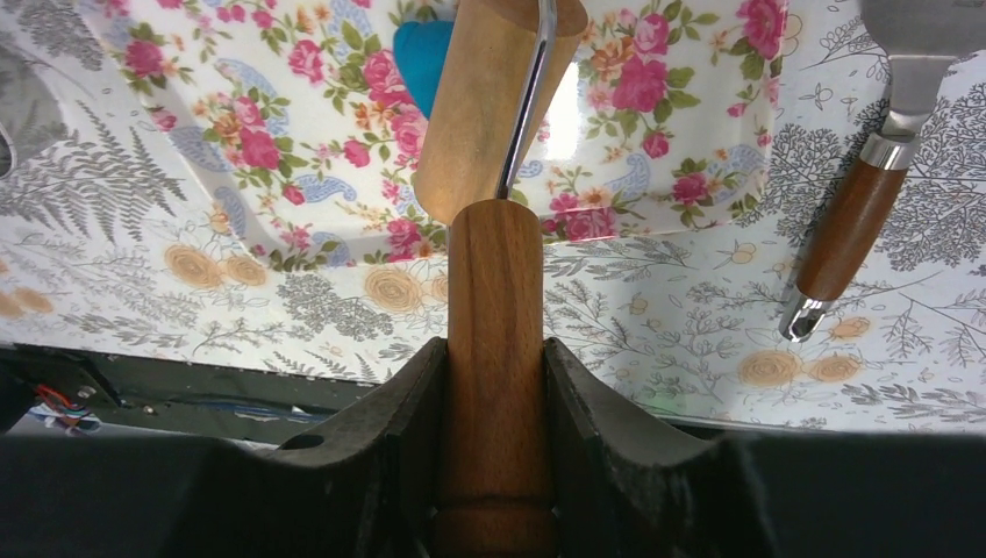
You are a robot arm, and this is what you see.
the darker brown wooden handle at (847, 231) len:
7.3 centimeters
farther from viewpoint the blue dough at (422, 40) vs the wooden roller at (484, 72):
the blue dough
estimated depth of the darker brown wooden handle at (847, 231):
24.0 centimeters
